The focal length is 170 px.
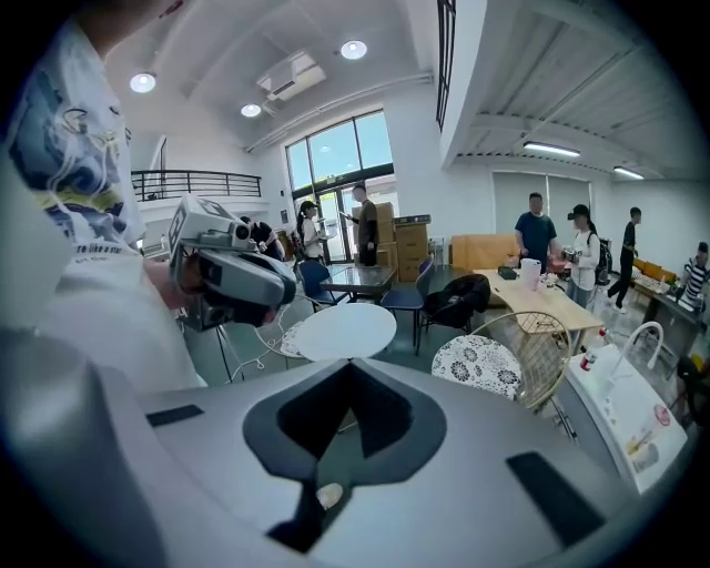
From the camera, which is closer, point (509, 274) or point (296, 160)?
point (509, 274)

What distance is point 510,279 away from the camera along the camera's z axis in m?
1.465

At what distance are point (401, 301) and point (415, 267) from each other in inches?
72.74

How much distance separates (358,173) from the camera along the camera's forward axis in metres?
4.103

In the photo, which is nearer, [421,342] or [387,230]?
[421,342]

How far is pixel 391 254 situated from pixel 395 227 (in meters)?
0.525

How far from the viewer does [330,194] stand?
4.621 meters

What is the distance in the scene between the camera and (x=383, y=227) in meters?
2.988

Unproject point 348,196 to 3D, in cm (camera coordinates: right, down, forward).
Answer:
(-19.4, -242.9, 449.9)

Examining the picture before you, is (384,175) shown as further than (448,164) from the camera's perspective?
Yes

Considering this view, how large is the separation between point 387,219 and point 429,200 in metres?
1.630

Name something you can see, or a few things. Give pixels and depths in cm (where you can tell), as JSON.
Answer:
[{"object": "table", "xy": [345, 331]}, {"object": "free chair", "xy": [477, 364], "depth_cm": 64.0}]

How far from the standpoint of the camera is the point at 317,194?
4.703 m

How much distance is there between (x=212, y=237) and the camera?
0.153 meters

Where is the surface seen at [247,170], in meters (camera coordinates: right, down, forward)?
(-3.459, -3.578, 4.248)

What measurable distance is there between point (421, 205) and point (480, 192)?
1500mm

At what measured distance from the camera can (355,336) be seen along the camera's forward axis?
748mm

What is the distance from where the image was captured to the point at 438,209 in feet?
11.890
